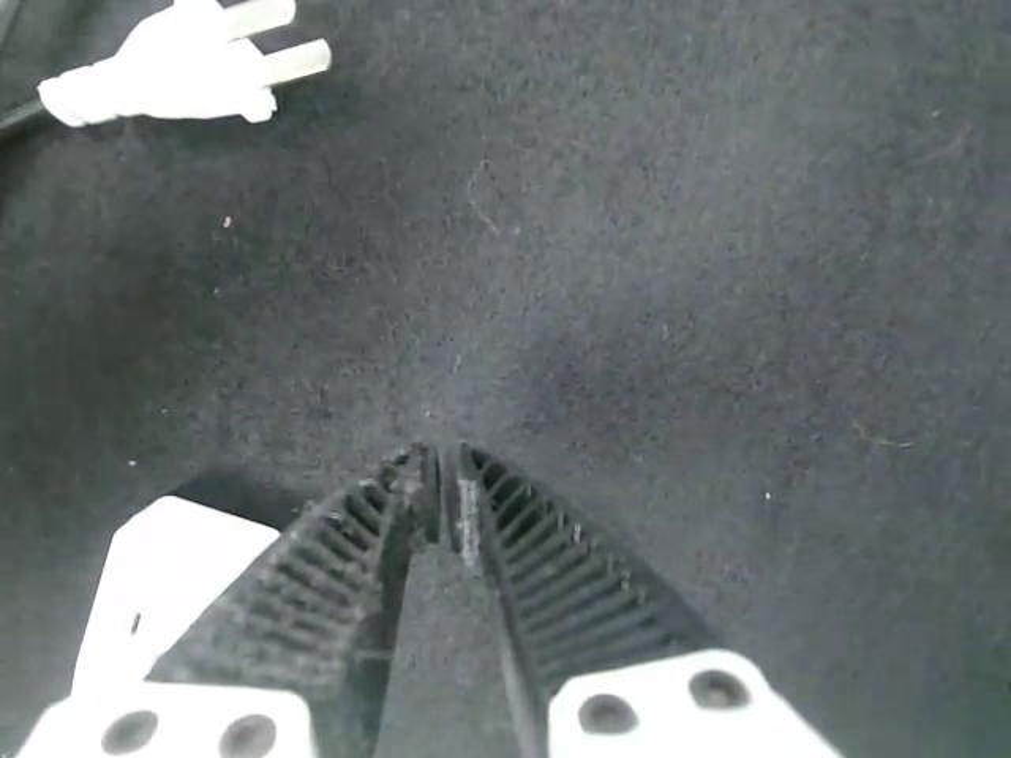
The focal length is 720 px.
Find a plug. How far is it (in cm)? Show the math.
Pixel: (187, 63)
Edges: (95, 63), (330, 59)
Size in pixels = sqrt((330 - 95)^2 + (63 - 59)^2) = 235 px
True size ≈ 4.2 cm
Depth = focal length * true size / size in pixels = 720 * 4.2 / 235 = 12.9 cm
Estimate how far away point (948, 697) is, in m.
0.165
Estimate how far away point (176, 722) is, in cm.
7.2
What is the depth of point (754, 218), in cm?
14.6
